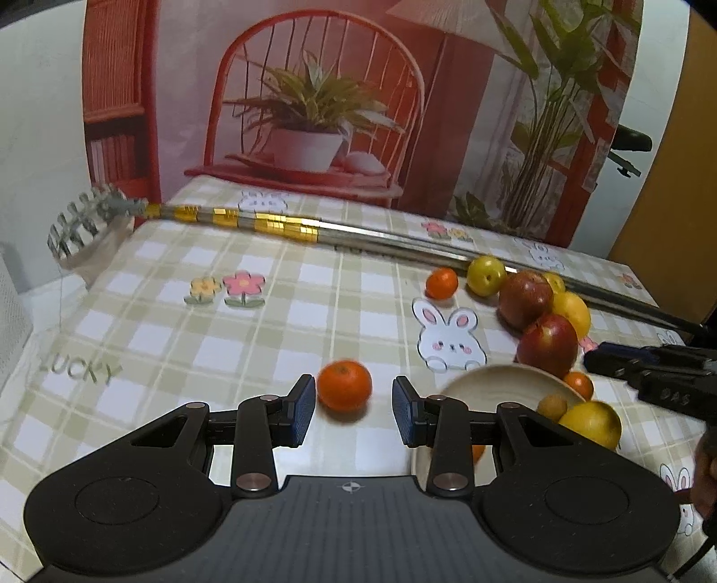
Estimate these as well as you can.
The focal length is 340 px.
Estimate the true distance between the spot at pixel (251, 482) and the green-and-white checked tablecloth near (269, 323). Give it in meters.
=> 0.239m.
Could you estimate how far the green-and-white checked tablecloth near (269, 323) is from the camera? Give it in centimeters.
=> 29.2cm.
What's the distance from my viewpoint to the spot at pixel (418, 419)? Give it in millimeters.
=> 105mm.
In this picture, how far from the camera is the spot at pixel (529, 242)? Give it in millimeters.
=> 543mm.
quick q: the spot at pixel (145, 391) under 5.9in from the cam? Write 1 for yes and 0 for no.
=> 0
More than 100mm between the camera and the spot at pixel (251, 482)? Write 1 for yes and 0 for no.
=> 0
